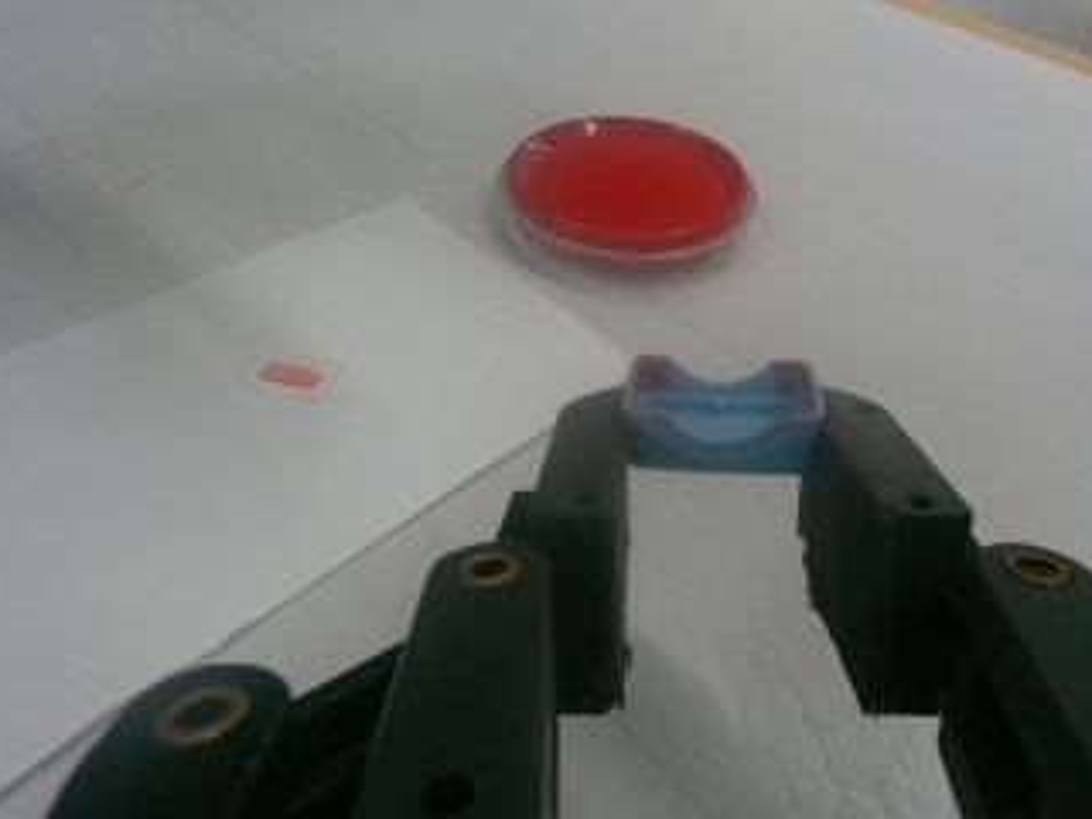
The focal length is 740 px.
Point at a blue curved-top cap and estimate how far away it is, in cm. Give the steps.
Position in the image: (704, 424)
Opposite edges: (625, 410), (819, 420)
Size in the image = sqrt((819 - 625)^2 + (420 - 410)^2) = 194 px
True size: about 2.2 cm
Distance from the camera = focal length * true size / size in the image = 740 * 2.2 / 194 = 8.4 cm
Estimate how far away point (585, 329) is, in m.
0.201
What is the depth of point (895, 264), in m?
0.235
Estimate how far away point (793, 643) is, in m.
0.143
